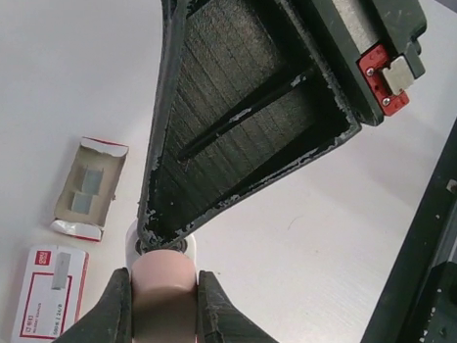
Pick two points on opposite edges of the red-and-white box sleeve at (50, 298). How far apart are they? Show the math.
Actual size ≈ 3.8 cm
Edge pixels: (21, 292), (79, 304)
Size in the image = √((79 − 21)² + (304 − 292)²) = 59 px
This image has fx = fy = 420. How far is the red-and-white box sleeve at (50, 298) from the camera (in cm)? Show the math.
Depth = focal length × actual size ÷ size in the image = 420 × 3.8 ÷ 59 = 27.1 cm
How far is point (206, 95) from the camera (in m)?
0.133
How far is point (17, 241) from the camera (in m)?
0.297
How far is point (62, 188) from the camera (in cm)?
31.8
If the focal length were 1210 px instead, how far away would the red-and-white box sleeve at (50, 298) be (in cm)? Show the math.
Depth = focal length × actual size ÷ size in the image = 1210 × 3.8 ÷ 59 = 77.9 cm
